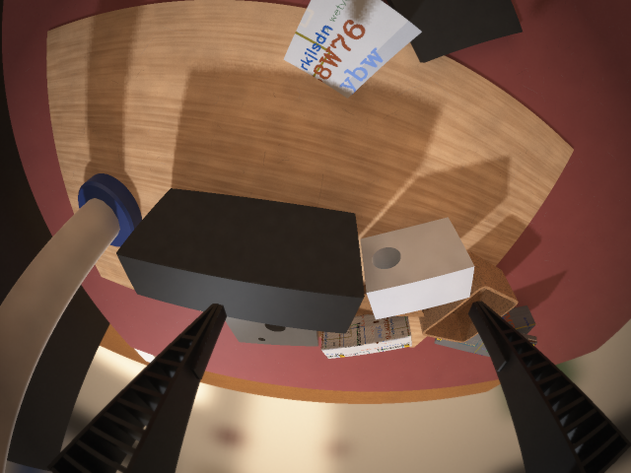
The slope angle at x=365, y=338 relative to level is 89 deg.
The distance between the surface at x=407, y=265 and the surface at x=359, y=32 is 166 mm.
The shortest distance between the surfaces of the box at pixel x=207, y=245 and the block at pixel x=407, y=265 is 12 mm.
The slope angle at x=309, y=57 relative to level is 45 deg.
